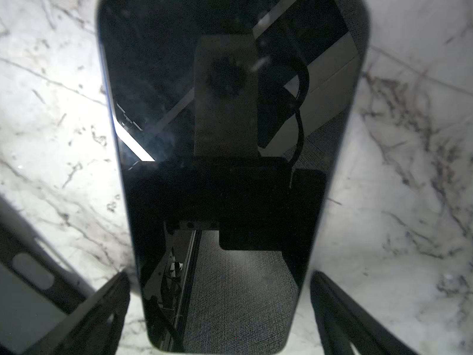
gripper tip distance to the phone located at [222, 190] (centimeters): 4.8
